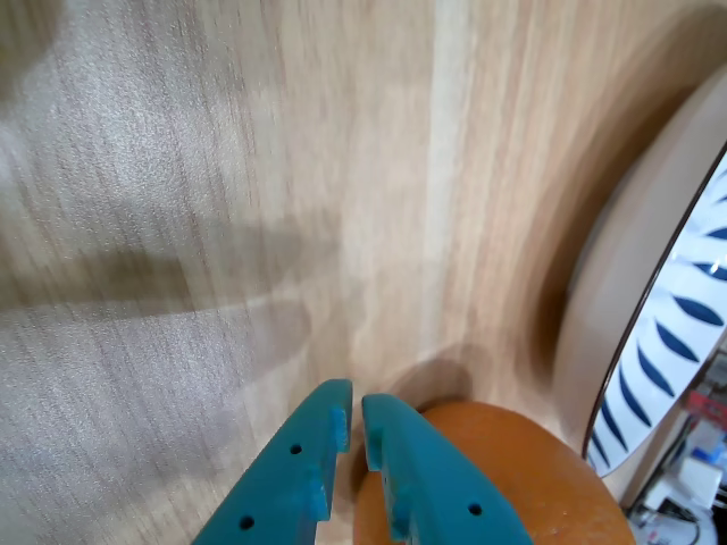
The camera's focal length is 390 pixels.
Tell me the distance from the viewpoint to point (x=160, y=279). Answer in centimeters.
Depth: 10.5 centimeters.

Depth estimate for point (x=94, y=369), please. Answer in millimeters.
Point (x=94, y=369) sits about 105 millimeters away.

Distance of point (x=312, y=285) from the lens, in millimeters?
Looks like 131 millimeters.

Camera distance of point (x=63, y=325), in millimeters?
I'd estimate 97 millimeters.

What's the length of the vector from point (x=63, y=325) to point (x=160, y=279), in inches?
It's about 1.0 inches.

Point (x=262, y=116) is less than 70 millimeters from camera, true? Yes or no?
no

